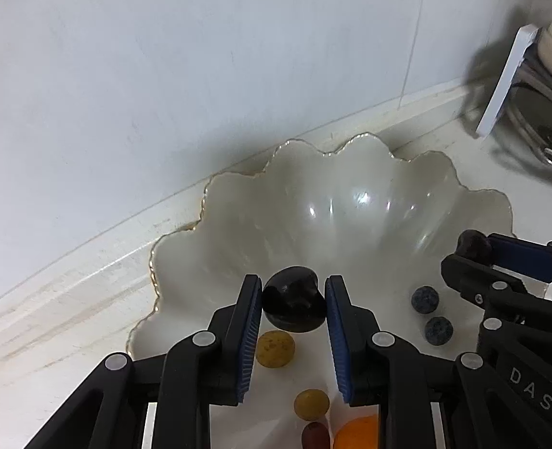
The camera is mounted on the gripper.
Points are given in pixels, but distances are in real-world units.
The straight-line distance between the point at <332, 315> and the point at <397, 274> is 14.5 centimeters.
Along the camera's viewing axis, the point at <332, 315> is 10.2 centimeters out.
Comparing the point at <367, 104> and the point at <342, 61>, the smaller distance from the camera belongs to the point at <342, 61>.
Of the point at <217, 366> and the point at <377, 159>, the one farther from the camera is the point at <377, 159>.
